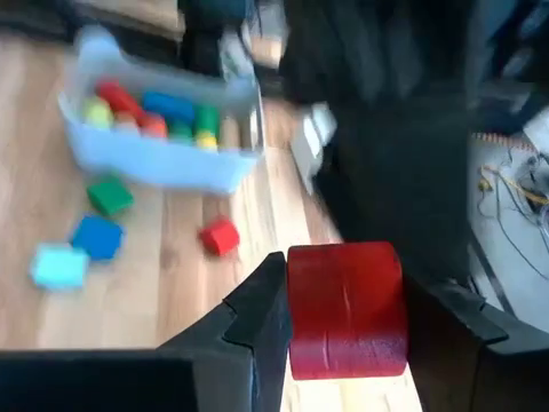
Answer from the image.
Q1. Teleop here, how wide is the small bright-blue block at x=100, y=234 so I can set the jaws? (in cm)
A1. 4.0 centimeters

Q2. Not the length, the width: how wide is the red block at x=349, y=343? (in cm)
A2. 2.8 centimeters

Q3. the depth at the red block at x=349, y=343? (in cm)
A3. 9.0 centimeters

